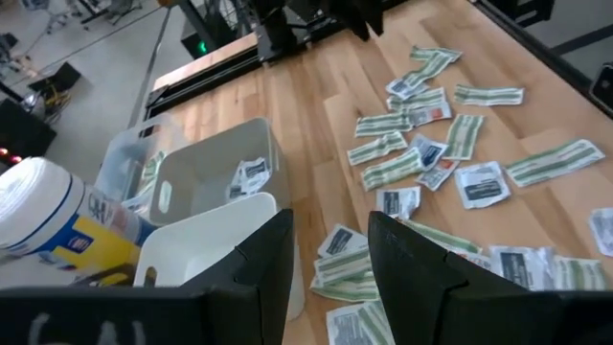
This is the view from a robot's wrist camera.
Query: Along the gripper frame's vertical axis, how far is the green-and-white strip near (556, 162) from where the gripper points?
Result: 5.0 centimeters down
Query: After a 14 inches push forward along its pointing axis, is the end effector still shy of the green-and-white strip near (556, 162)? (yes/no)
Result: no
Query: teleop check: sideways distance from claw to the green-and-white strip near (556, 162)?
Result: 27.1 centimeters to the right
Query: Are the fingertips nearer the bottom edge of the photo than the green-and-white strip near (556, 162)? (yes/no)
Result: yes
